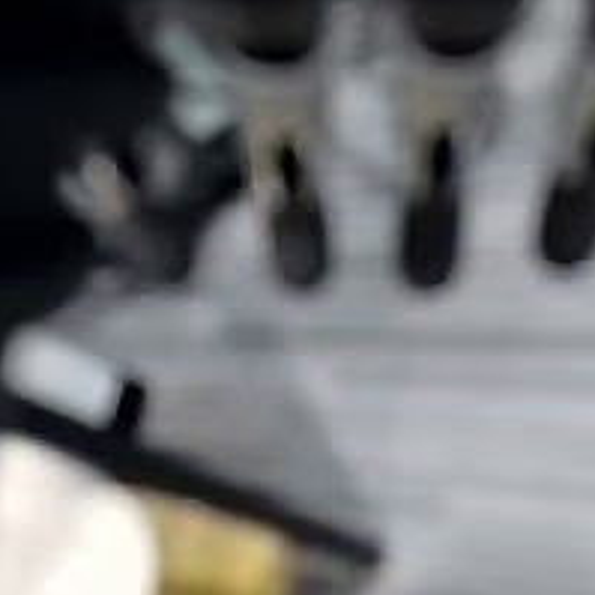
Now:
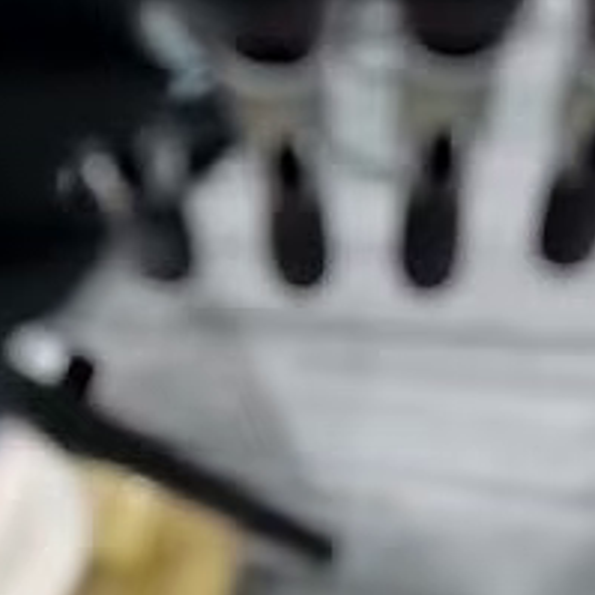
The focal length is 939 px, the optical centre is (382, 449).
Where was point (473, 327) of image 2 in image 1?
[498, 330]
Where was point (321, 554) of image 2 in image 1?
[366, 561]
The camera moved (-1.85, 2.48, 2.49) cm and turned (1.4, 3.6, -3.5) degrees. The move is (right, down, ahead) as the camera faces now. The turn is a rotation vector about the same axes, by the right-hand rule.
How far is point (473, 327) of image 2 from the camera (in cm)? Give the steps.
Same point in image 1: (498, 330)
Lens distortion: small
Corrected for the turn = (498, 330) rotated by (-1.4, -3.6, 3.5) degrees = (445, 359)
Shift in y = 359 - 327 = 32 px
Pixels from centre = 359 - 449 = -90 px
Depth = (focal length * move down - pixels from centre * move ahead) / shift = (939 * 2.48 - (-90) * 2.49) / 32 = (2328.72 - (-224.1)) / 32 = 2552.82 / 32 = 79.8 cm
